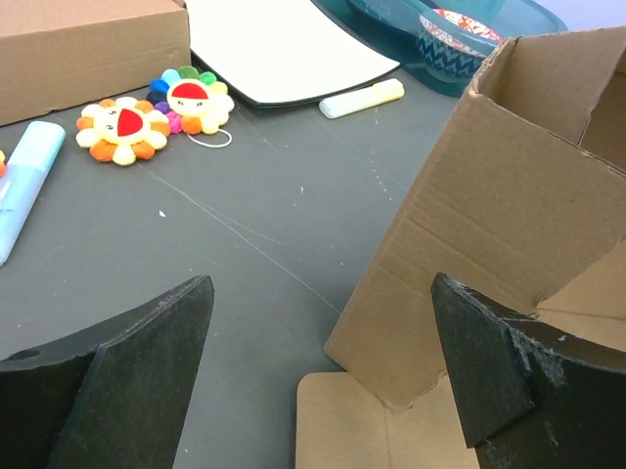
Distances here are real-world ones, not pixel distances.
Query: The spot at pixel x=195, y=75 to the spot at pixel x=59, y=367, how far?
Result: About 33.5cm apart.
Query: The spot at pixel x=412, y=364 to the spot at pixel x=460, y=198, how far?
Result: About 10.1cm apart.
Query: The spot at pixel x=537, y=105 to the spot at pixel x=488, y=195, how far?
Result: About 3.9cm apart.
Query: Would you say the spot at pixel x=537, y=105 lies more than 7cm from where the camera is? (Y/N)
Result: Y
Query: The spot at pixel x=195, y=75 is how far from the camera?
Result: Around 34.6cm.
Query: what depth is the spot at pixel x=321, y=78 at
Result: Depth: 40.9cm.
